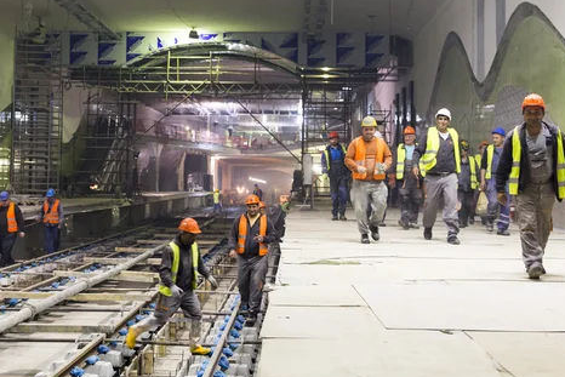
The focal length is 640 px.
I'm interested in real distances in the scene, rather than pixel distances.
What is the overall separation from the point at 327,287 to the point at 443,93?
13176 millimetres

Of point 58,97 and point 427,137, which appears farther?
point 58,97

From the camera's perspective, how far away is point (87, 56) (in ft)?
72.3

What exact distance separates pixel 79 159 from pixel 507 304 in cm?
2318

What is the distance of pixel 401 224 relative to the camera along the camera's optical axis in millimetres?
10720

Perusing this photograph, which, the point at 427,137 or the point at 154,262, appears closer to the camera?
the point at 427,137

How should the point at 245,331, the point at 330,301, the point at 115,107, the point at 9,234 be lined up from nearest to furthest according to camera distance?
the point at 330,301 → the point at 245,331 → the point at 9,234 → the point at 115,107

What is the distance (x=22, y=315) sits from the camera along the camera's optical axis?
24.5 ft

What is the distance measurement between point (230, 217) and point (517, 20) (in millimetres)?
20723

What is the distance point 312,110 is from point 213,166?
1005 inches

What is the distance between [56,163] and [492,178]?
50.8 ft

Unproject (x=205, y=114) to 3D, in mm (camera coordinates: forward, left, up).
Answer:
(40208, 4774, 4584)

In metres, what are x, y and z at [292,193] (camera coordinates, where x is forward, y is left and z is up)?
(24.83, -0.40, -0.19)

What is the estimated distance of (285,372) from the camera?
8.66 ft

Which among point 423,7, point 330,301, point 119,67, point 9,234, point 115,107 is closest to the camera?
point 330,301

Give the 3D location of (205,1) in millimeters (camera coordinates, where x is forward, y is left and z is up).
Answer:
(19011, 2244, 5447)

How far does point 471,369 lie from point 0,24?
22.3 m

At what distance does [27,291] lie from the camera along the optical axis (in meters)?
9.33

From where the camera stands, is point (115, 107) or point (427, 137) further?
point (115, 107)

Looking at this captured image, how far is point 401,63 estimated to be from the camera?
2173 cm

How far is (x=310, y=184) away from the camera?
18.3 metres

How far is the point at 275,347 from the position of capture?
3038mm

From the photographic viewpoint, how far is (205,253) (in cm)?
1458
